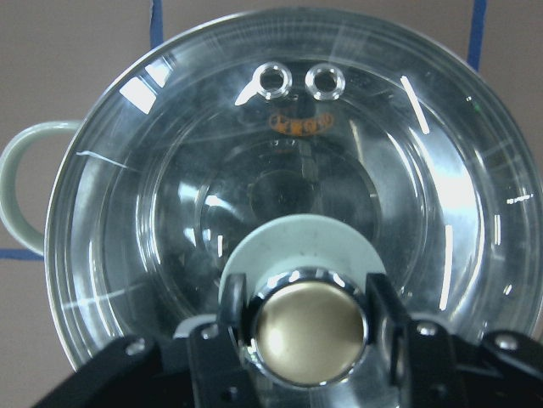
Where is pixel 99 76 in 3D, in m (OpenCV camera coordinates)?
(-0.136, -0.095, 0.300)

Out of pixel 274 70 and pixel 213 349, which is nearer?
pixel 213 349

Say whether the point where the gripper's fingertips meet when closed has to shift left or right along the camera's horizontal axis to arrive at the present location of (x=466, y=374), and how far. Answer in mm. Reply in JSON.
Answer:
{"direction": "right", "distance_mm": 35}

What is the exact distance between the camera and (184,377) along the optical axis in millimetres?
84

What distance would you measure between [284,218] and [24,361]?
0.33 meters

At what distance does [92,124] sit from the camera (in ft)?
0.58

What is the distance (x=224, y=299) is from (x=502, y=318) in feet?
0.47

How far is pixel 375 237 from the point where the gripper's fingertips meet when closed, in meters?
0.07

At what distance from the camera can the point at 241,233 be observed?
207 mm

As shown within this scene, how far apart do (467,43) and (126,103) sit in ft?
0.83

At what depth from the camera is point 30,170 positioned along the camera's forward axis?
31.5 cm

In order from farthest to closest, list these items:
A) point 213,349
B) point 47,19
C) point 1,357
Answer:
point 1,357
point 47,19
point 213,349

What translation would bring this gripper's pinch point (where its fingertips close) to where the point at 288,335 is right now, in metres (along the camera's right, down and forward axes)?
(-0.008, 0.006, -0.026)

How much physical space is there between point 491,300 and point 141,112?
0.19 m

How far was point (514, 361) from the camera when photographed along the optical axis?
9.6cm

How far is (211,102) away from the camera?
196 millimetres

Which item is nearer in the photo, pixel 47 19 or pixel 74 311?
pixel 74 311

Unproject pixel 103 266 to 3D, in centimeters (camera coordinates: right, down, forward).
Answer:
(-8.7, 3.2, 19.8)

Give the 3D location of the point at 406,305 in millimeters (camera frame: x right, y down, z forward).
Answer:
(69, 56, 214)

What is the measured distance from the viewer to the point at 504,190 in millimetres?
189

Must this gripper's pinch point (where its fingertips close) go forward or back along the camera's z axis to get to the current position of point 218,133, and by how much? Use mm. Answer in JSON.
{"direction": "forward", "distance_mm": 43}

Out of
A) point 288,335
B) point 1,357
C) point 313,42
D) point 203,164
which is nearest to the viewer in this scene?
point 288,335

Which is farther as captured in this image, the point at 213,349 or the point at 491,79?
the point at 491,79

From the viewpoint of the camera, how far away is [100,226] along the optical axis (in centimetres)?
19.4

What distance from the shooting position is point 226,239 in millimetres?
208

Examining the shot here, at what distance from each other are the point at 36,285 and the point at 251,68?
277 mm

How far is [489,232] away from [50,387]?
0.38m
